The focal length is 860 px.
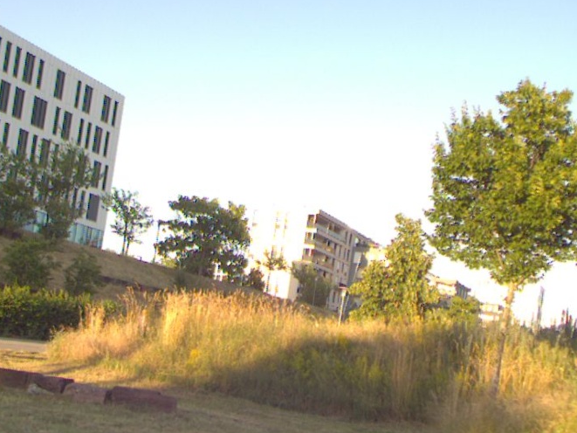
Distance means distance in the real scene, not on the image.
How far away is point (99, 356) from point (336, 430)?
5.12 meters

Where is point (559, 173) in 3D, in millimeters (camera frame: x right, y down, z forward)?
(4257, -618, 13928)

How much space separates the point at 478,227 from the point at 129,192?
5849 centimetres

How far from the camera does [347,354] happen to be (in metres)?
18.6

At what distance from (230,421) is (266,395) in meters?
3.54

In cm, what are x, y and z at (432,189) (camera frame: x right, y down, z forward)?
(247, -43, 1512)

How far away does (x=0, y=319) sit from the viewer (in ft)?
87.1

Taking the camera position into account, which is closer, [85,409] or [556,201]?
[85,409]

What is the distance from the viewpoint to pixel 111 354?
1646cm

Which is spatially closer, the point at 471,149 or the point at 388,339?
the point at 471,149

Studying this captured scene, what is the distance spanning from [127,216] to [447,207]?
56.1 m

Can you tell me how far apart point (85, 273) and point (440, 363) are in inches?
1060

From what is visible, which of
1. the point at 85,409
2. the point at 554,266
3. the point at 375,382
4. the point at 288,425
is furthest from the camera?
the point at 375,382

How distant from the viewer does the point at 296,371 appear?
1686cm

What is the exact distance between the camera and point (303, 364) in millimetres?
17091

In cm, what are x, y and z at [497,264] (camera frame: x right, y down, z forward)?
(352, 80, 1479)

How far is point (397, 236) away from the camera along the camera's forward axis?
34161 mm

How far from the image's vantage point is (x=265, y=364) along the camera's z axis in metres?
16.9

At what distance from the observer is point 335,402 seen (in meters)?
16.1

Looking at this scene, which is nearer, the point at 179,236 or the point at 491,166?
the point at 491,166

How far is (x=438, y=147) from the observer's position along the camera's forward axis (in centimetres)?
1559

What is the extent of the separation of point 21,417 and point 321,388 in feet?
25.7

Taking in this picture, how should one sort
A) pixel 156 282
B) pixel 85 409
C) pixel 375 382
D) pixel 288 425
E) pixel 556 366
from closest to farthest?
pixel 85 409 → pixel 288 425 → pixel 375 382 → pixel 556 366 → pixel 156 282
